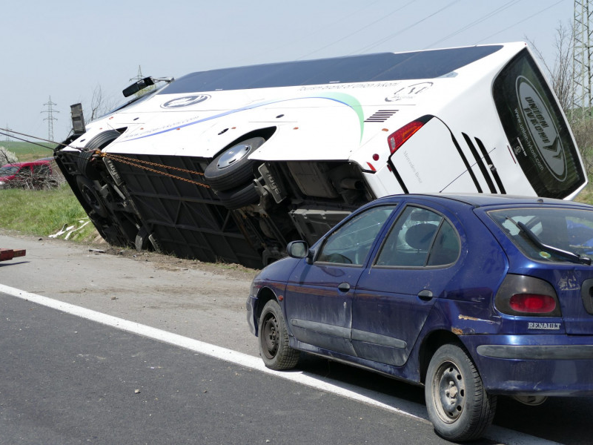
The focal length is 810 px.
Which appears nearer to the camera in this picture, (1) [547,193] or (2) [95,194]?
(1) [547,193]

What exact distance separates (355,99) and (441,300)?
6757mm

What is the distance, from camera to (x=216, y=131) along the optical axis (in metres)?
12.5

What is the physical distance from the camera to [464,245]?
15.6 feet

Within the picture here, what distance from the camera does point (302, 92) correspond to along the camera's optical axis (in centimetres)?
1245

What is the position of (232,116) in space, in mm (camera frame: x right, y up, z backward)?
(-1019, 1690, -12828)

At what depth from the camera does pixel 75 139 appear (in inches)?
620

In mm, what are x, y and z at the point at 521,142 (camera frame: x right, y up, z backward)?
(3052, 1081, -10987)

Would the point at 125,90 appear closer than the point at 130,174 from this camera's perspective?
No

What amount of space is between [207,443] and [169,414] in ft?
2.16

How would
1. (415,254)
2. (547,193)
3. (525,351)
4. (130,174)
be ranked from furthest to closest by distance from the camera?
(130,174) > (547,193) > (415,254) > (525,351)

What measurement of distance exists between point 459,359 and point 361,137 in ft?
18.5

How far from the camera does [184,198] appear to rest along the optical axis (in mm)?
13259

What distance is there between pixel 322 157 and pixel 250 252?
11.3 ft

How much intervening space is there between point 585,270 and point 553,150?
7.71 meters

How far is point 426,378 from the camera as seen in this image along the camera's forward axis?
15.9 ft

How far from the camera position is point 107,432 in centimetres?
485

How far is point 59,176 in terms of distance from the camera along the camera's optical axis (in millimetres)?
32578

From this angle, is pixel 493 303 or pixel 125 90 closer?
pixel 493 303

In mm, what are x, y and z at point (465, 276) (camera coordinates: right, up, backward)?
(961, -305, -4590)

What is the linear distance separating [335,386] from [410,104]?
5.16 m

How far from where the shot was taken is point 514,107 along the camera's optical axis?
1095 cm

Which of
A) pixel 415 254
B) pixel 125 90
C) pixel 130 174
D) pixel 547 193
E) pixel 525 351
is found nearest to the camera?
pixel 525 351
